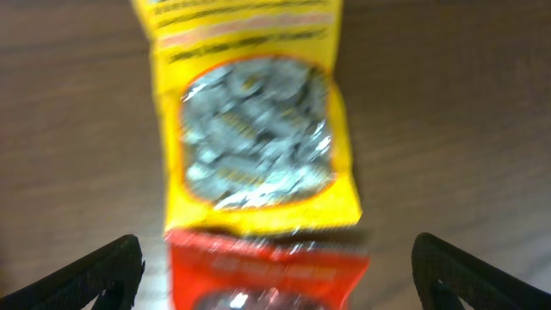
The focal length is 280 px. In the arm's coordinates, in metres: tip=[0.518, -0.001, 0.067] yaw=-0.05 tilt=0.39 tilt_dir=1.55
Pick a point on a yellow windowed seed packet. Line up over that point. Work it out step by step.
Yellow windowed seed packet: at (253, 129)
Going straight down, the gripper lands at: (274, 216)
Offset right in the image ≈ -0.010 m
Offset up in the image ≈ 0.046 m
Image right, in the arm's axes = (cos(yaw), sin(yaw)) = (cos(-0.05), sin(-0.05)) = (0.999, -0.050)
Image up, in the arm's axes = (-sin(yaw), cos(yaw)) = (0.050, 0.999)
Move = offset right × image right + offset up × image up = -0.010 × (0.999, -0.050) + 0.046 × (0.050, 0.999) = (-0.008, 0.046) m
Goal = tip + move = (0.518, -0.001) + (-0.008, 0.046) = (0.510, 0.045) m
Distance to move = √((-0.008)² + 0.046²) = 0.047 m
Lined up before the move (within 0.02 m)? 0.047 ≥ 0.02, so no
